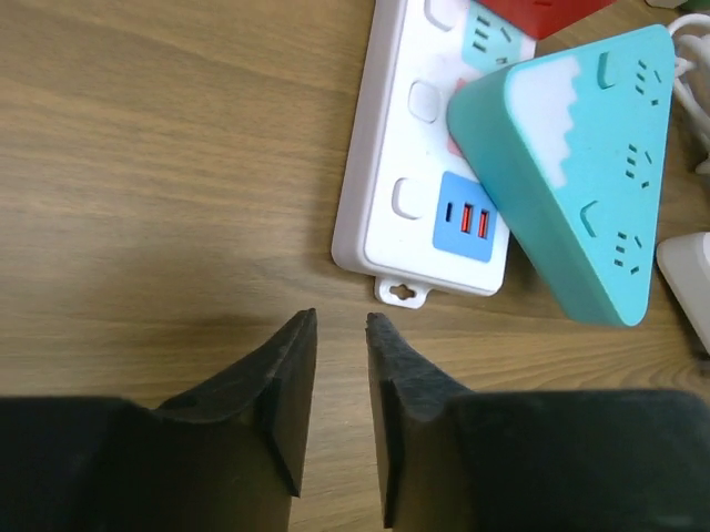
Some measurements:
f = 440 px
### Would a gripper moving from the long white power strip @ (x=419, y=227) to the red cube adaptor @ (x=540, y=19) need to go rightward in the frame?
yes

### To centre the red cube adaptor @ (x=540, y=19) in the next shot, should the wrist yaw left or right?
right

